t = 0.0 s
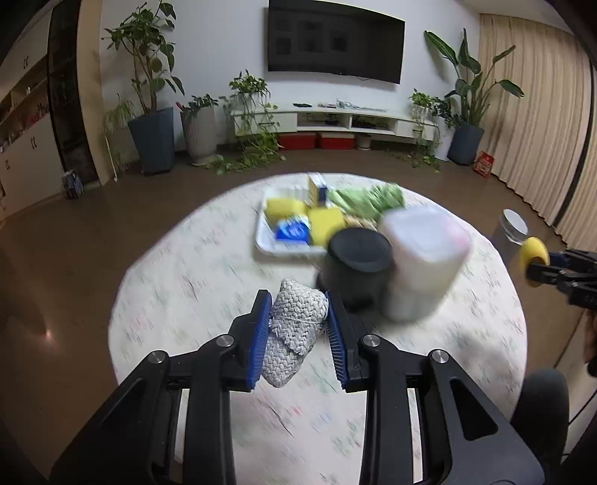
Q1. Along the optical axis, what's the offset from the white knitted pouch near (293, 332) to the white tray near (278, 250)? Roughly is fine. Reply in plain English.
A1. The depth of the white tray near (278, 250) minus the depth of the white knitted pouch near (293, 332) comes out to 9 inches.

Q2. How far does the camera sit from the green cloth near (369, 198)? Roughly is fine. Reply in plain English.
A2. From where the picture was taken, the green cloth near (369, 198) is about 15 inches away.

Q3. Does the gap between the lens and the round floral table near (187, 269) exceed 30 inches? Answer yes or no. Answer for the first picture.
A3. No.

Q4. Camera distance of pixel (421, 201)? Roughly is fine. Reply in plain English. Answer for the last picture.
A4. The estimated depth of pixel (421, 201) from the camera is 20 inches.

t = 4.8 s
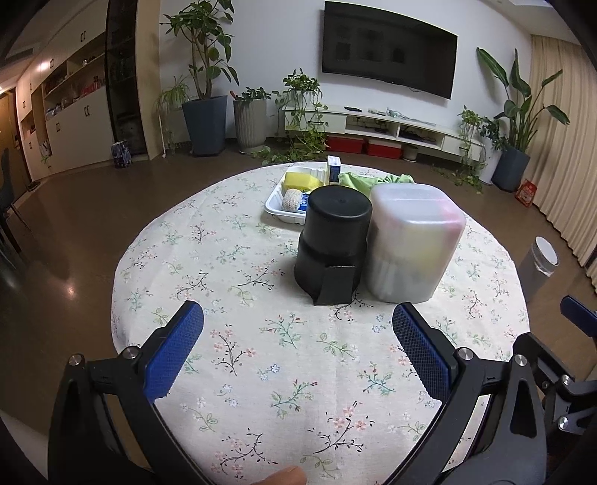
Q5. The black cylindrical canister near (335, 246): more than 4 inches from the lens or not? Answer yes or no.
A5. Yes.

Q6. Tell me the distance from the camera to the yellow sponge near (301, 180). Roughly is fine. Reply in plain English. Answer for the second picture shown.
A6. The yellow sponge near (301, 180) has a depth from the camera of 16 inches.

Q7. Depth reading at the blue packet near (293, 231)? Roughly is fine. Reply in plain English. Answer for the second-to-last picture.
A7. Along the camera's viewing axis, the blue packet near (293, 231) is 14 inches out.

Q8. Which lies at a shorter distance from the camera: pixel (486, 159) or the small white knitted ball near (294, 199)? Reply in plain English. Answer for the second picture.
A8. Out of pixel (486, 159) and the small white knitted ball near (294, 199), closest to the camera is the small white knitted ball near (294, 199).

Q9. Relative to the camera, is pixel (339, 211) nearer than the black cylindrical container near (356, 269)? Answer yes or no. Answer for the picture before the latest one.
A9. No.

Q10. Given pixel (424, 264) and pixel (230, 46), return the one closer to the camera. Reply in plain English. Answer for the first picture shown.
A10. Between pixel (424, 264) and pixel (230, 46), the lens is nearest to pixel (424, 264).

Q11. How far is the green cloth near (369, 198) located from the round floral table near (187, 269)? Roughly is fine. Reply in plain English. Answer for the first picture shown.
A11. As the crow flies, the green cloth near (369, 198) to the round floral table near (187, 269) is 13 inches.

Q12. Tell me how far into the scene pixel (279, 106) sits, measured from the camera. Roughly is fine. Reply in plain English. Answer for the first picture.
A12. The range from the camera to pixel (279, 106) is 67 inches.

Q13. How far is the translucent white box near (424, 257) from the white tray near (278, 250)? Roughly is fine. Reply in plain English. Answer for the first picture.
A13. The distance of the translucent white box near (424, 257) from the white tray near (278, 250) is about 8 inches.

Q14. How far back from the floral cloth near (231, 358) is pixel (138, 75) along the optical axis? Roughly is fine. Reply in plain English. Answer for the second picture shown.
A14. With the floral cloth near (231, 358) set to zero depth, pixel (138, 75) sits at 46 inches.

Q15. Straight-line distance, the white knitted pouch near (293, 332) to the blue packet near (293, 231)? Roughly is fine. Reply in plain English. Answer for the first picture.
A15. The white knitted pouch near (293, 332) and the blue packet near (293, 231) are 10 inches apart.

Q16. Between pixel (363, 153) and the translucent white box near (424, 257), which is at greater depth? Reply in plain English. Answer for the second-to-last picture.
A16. Of pixel (363, 153) and the translucent white box near (424, 257), the more distant from the viewpoint is pixel (363, 153).

